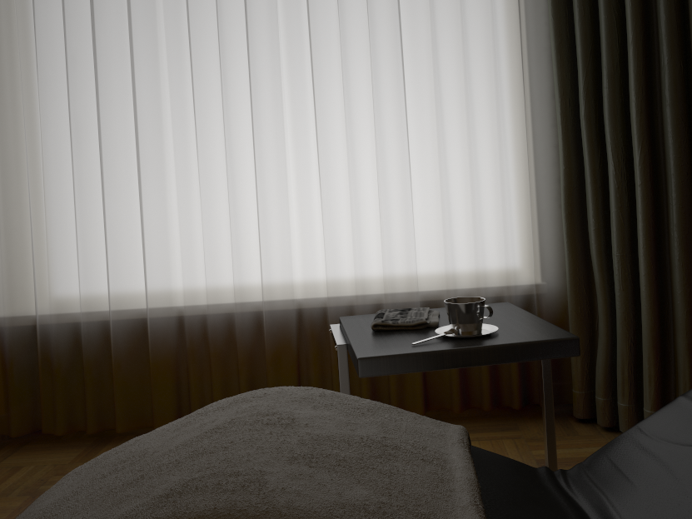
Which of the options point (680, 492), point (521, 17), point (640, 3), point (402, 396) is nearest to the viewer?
point (680, 492)

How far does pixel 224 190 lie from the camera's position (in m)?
2.71

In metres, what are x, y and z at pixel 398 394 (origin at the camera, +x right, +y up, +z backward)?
(0.19, -0.49, -2.71)

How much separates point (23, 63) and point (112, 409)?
132cm

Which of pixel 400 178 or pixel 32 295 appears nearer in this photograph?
pixel 400 178

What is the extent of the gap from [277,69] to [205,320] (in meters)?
0.96

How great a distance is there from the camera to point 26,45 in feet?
8.82

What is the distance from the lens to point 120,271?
9.02ft

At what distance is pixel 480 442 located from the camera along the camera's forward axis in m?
2.50

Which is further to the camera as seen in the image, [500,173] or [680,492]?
[500,173]

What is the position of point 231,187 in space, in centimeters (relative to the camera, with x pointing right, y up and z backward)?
(-42, 26, -267)

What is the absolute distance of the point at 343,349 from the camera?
1.86 meters

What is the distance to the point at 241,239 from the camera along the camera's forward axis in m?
2.71

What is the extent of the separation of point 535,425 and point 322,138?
1269 mm

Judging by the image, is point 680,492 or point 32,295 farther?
point 32,295

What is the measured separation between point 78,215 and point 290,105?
87cm

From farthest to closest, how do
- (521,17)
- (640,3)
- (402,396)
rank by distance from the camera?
(402,396), (521,17), (640,3)

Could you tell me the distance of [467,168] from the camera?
264 centimetres

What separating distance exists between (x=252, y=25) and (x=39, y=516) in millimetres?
1896

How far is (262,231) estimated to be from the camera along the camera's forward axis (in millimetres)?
2676

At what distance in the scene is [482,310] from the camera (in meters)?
1.73

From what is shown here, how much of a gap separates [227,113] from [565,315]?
4.68 feet

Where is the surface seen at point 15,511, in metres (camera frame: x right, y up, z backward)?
(-0.97, -0.73, -2.25)
